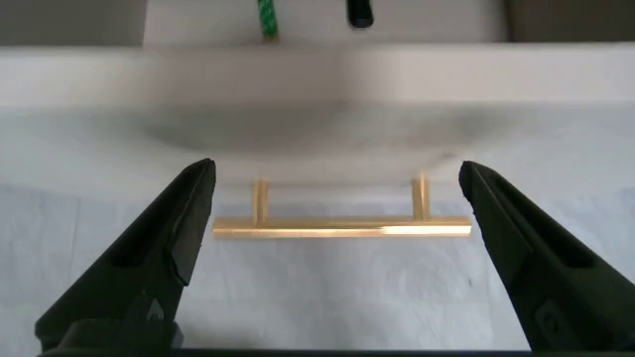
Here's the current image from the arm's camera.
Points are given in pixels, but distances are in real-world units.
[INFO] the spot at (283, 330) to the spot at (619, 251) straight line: 26.2 in
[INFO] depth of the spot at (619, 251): 24.6 in
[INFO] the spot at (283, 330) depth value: 24.1 in
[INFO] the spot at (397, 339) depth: 23.7 in
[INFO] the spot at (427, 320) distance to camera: 23.8 in
